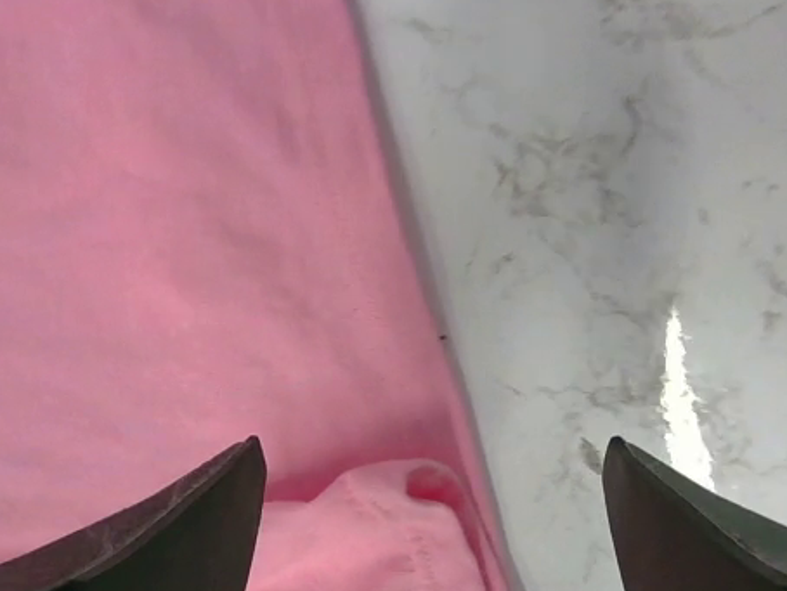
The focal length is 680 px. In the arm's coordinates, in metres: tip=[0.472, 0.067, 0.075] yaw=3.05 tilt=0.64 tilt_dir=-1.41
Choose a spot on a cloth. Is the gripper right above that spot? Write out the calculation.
Cloth: pixel (153, 267)
Where the gripper would land: (468, 388)
Gap right in the picture ≈ -0.099 m
Gap up in the picture ≈ 0.035 m
Picture right, in the arm's axes = (cos(yaw), sin(yaw)) = (cos(3.05), sin(3.05)) = (-0.996, 0.091)
Picture up, in the arm's axes = (-sin(yaw), cos(yaw)) = (-0.091, -0.996)
Move = gap right · picture right + gap up · picture up = -0.099 · (-0.996, 0.091) + 0.035 · (-0.091, -0.996) = (0.095, -0.044) m
Target = tip + move = (0.472, 0.067) + (0.095, -0.044) = (0.567, 0.023) m
Distance to move = √(0.095² + (-0.044)²) = 0.105 m
Lined up (within 0.02 m)? 0.105 ≥ 0.02, so no
